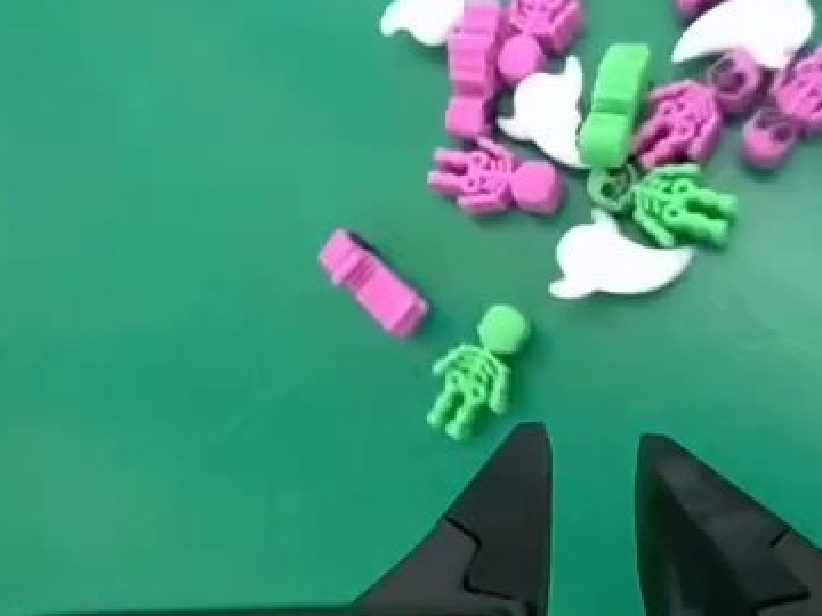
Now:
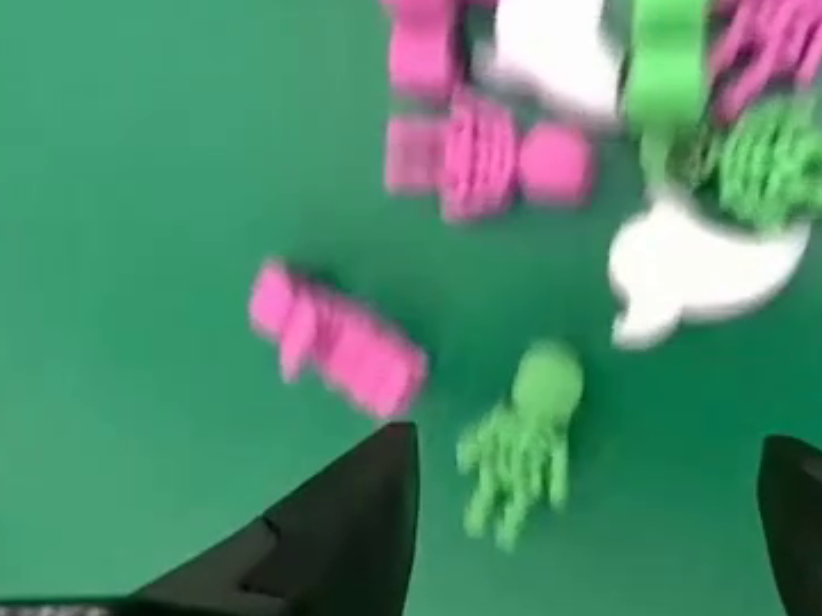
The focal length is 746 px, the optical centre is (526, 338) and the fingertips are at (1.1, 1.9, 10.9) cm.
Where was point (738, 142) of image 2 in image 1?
[646, 184]
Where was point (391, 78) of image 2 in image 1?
[445, 127]
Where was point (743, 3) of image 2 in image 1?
[660, 107]
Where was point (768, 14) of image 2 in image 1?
[673, 115]
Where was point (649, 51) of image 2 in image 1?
[594, 119]
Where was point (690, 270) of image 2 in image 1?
[609, 259]
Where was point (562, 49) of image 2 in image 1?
[549, 117]
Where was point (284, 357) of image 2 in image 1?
[333, 282]
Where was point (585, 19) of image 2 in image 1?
[566, 102]
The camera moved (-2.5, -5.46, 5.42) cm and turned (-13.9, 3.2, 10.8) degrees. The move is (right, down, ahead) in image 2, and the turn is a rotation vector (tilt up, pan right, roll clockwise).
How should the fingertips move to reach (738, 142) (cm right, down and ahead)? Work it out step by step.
Same point in image 1: (646, 184)
Lens distortion: small
Corrected for the turn = (646, 184) rotated by (13.9, -3.2, -10.8) degrees = (561, -34)
Parallax in x = 561 − 738 = -177 px
Pixels from centre = 561 − 526 = 35 px
Depth = (focal length × move right − pixels from centre × move ahead) ÷ parallax = (746 × (-2.5) − 35 × 5.42) ÷ (-177) = (-1865 − 189.7) ÷ (-177) = -2054.7 ÷ (-177) = 11.6 cm
Right of the camera = (x − centre x) × depth ÷ focal length = (738 − 526) × 11.6 ÷ 746 = 3.3 cm
Down from the camera = (y − centre y) × depth ÷ focal length = (142 − 338) × 11.6 ÷ 746 = -3.0 cm
From the fingertips = (right, down, depth) − fingertips = (3.3, -3.0, 11.6) − (1.1, 1.9, 10.9) = (2.2, -4.9, 0.7) cm
If I closed now, would that point be between the fingertips? no
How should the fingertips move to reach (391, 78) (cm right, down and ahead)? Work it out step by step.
Same point in image 1: (445, 127)
Lens distortion: small
Corrected for the turn = (445, 127) rotated by (13.9, -3.2, -10.8) degrees = (331, -63)
Parallax in y = -63 − 78 = -141 px
Pixels from centre = -63 − 338 = -401 px
Depth = (focal length × move down − pixels from centre × move ahead) ÷ parallax = (746 × (-5.46) − (-401) × 5.42) ÷ (-141) = (-4073.16 − (-2173.42)) ÷ (-141) = -1899.74 ÷ (-141) = 13.5 cm
Right of the camera = (x − centre x) × depth ÷ focal length = (391 − 526) × 13.5 ÷ 746 = -2.4 cm
Down from the camera = (y − centre y) × depth ÷ focal length = (78 − 338) × 13.5 ÷ 746 = -4.7 cm
From the fingertips = (right, down, depth) − fingertips = (-2.4, -4.7, 13.5) − (1.1, 1.9, 10.9) = (-3.5, -6.6, 2.6) cm
If I closed now, would that point be between the fingertips? no
